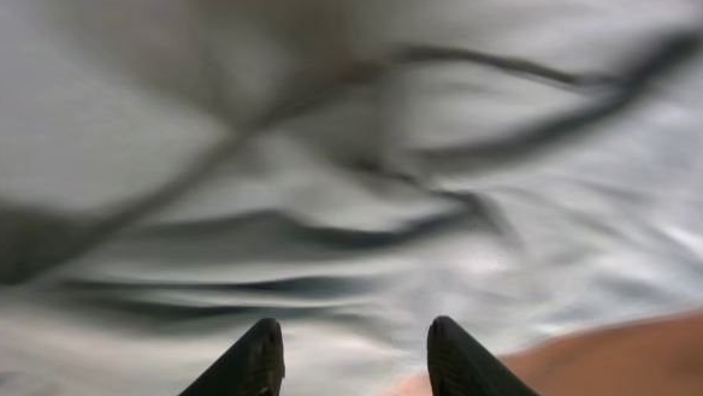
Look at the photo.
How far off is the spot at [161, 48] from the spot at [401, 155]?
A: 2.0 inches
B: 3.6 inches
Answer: B
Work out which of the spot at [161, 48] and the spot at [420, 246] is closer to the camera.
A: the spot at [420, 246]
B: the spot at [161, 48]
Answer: B
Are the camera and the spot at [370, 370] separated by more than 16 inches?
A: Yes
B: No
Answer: B
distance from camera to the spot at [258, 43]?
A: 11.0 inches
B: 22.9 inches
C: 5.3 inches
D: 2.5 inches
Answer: C
